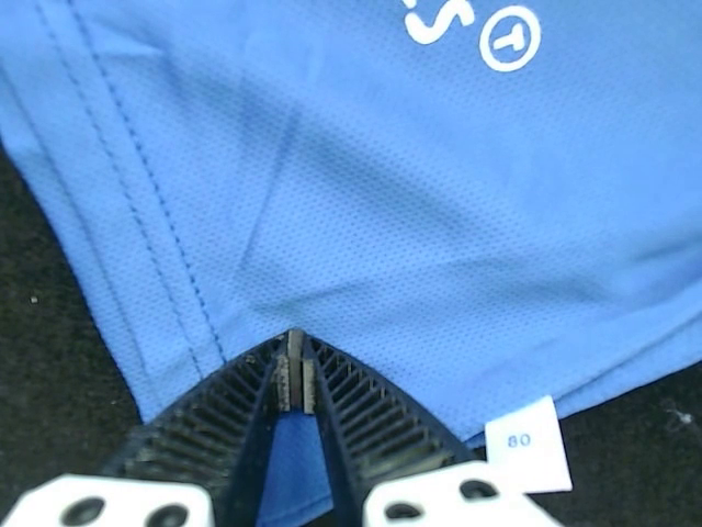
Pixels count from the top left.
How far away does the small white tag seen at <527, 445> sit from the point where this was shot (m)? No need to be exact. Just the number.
0.13
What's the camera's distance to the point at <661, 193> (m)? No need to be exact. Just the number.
0.14
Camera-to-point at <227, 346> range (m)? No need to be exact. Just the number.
0.13
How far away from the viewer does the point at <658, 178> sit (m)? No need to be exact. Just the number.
0.14
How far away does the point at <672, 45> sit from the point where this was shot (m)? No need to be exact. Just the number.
0.14
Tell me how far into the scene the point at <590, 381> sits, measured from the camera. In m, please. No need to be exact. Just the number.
0.14
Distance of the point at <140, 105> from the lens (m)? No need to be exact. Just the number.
0.13
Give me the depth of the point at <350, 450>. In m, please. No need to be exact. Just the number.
0.09
